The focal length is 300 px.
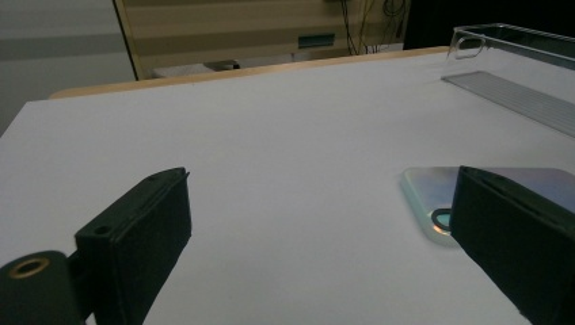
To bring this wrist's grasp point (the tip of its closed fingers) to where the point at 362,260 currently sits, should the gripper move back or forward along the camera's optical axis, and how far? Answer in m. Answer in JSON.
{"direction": "forward", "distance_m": 0.071}

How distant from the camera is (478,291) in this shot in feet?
0.551

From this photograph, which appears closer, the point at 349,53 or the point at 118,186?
the point at 118,186

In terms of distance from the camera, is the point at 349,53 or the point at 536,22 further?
the point at 349,53

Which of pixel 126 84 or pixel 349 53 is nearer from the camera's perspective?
pixel 126 84

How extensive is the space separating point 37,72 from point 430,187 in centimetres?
150.7

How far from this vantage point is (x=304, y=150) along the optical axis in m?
0.286

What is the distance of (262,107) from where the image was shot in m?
0.364

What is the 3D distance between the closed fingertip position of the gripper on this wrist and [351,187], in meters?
0.136

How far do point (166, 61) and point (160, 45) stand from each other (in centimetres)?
7.5

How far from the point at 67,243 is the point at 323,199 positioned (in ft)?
0.587

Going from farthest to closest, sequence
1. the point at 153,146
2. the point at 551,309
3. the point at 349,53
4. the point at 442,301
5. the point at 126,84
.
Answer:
the point at 349,53 > the point at 126,84 > the point at 153,146 > the point at 442,301 > the point at 551,309

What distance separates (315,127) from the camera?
0.323m

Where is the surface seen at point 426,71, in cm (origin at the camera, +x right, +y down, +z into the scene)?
(22.9, -15.1, 48.4)

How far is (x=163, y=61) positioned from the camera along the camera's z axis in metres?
1.357

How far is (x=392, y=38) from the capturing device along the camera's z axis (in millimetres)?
1719

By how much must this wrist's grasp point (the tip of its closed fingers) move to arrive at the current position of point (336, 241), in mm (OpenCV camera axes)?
(23, 46, 83)

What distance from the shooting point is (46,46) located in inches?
44.72

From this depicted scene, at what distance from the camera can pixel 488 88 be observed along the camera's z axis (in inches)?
16.42

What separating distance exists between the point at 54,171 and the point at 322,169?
0.234 m

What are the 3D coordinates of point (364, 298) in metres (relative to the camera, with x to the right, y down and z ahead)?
(0.043, 0.076, 0.164)

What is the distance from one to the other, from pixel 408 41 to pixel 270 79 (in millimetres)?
1297

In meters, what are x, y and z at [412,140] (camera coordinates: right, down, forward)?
(0.129, -0.023, 0.304)

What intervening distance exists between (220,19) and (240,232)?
1.364m

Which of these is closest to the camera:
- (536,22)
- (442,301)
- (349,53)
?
(442,301)

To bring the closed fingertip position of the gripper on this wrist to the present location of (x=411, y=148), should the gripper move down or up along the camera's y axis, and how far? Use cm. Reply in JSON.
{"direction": "up", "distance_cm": 2.2}

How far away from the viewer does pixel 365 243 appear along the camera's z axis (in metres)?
0.196
